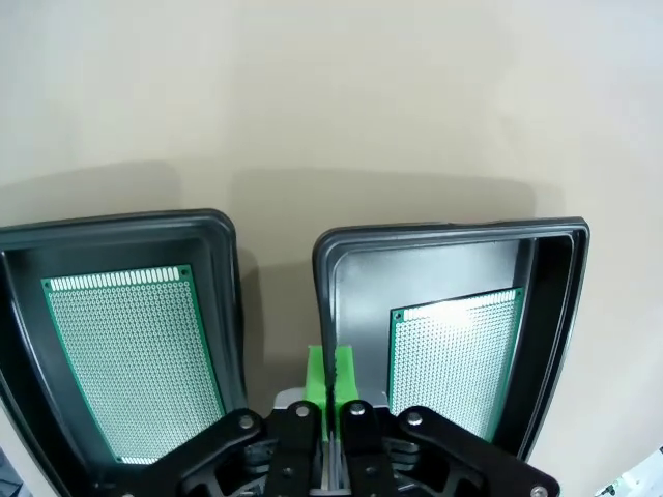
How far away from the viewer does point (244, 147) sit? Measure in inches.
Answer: About 5.7 inches.
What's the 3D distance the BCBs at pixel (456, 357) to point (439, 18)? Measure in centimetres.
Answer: The distance is about 16.0 centimetres.
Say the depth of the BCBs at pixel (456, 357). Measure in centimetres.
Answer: About 17.0 centimetres from the camera.
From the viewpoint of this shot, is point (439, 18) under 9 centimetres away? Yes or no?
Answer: no
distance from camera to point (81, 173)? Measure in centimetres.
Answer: 13.3 centimetres from the camera.
